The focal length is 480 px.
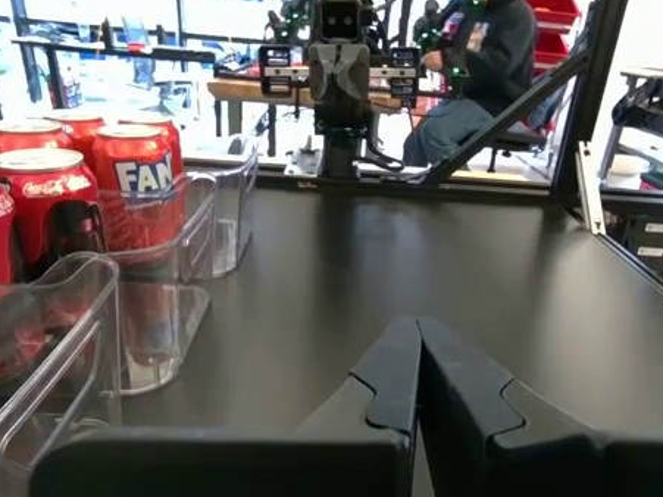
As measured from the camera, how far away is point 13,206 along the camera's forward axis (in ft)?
1.173

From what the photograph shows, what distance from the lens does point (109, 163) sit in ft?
1.712

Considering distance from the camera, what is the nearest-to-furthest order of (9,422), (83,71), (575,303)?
(9,422) < (575,303) < (83,71)

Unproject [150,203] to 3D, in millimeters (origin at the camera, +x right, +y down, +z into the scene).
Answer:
(-188, -47, 517)

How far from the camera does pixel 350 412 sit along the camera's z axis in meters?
0.064

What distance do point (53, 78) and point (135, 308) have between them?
13.337ft

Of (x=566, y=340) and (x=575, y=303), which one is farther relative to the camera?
(x=575, y=303)

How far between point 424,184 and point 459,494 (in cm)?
76.7

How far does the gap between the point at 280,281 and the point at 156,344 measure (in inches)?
6.83

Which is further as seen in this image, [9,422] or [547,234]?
[547,234]

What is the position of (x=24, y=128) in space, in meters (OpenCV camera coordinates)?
(-0.302, -0.118, 0.496)

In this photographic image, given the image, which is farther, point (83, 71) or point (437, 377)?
point (83, 71)

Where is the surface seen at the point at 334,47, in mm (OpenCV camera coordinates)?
(4, -225, 539)

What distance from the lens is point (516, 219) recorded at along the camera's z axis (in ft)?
2.321

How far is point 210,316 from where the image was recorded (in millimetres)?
442

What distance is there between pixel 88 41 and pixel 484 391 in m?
4.397

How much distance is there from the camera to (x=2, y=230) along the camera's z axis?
0.337 metres

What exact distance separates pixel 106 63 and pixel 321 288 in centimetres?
387.1

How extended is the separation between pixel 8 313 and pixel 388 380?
327mm

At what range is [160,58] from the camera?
362.6 centimetres

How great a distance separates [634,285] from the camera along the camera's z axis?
53.5 cm

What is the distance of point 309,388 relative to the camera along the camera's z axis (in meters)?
0.356

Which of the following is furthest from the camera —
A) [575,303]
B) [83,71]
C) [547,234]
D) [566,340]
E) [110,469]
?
[83,71]
